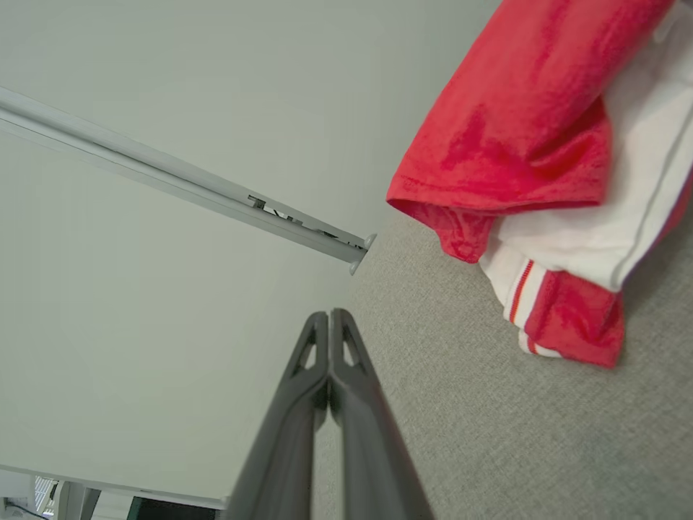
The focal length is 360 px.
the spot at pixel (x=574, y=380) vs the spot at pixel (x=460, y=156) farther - The spot at pixel (x=460, y=156)
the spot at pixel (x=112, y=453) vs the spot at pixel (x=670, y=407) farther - The spot at pixel (x=112, y=453)
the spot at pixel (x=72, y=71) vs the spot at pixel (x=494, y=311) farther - The spot at pixel (x=72, y=71)
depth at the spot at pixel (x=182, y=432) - 0.897 metres
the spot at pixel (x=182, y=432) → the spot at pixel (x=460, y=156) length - 1.005 metres
